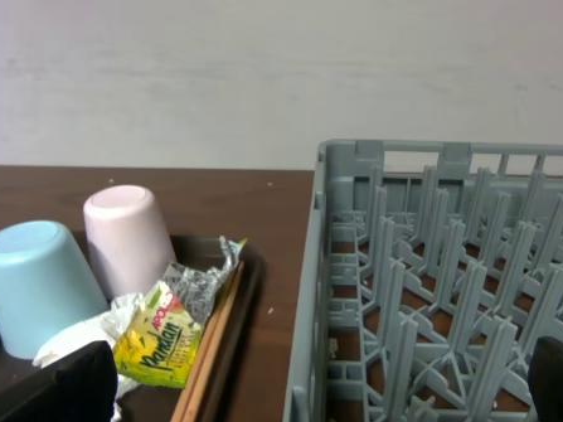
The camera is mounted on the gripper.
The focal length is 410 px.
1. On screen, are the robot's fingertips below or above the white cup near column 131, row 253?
Below
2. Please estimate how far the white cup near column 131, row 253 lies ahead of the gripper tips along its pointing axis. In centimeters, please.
About 22.3 centimeters
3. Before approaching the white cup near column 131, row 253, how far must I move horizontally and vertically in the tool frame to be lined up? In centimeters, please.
Left by 15.9 centimeters and down by 9.0 centimeters
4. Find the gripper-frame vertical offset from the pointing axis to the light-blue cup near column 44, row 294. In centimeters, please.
Down by 9.0 centimeters
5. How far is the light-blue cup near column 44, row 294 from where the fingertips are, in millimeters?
About 269 millimeters
